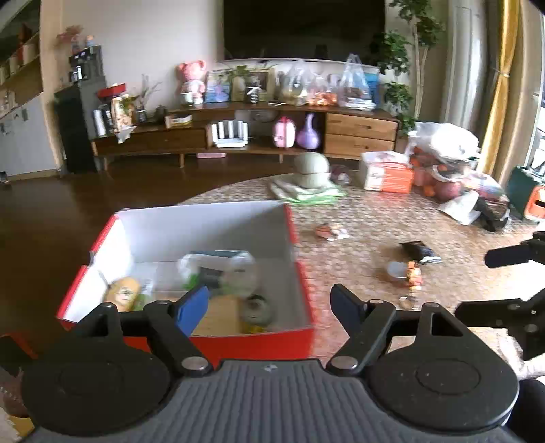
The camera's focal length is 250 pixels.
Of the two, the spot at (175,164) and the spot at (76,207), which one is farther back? The spot at (175,164)
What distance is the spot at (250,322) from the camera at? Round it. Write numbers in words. One foot
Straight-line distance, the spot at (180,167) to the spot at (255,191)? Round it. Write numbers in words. Five feet
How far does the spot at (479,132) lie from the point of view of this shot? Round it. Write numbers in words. Four feet
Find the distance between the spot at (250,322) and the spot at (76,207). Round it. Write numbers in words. Six feet
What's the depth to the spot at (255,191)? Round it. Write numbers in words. Two feet
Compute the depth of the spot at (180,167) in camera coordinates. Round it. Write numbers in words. Six feet
